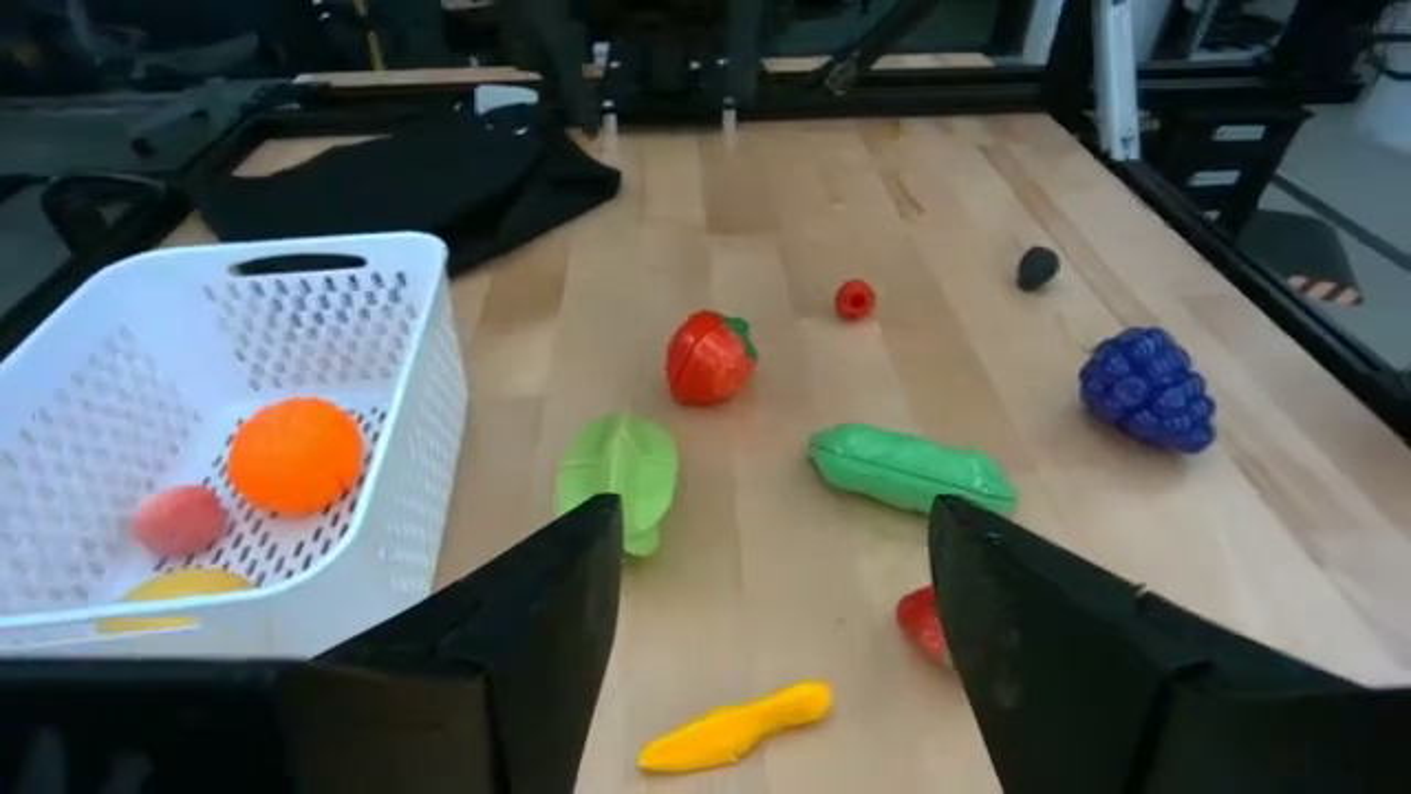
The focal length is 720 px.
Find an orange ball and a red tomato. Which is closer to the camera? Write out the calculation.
Orange ball: at (296, 451), depth ≈ 29.6 cm
Red tomato: at (713, 356), depth ≈ 34.3 cm
Comparison: 29.6 < 34.3
Answer: orange ball
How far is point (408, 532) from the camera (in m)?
0.254
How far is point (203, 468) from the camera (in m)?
0.330
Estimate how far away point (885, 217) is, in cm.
51.6
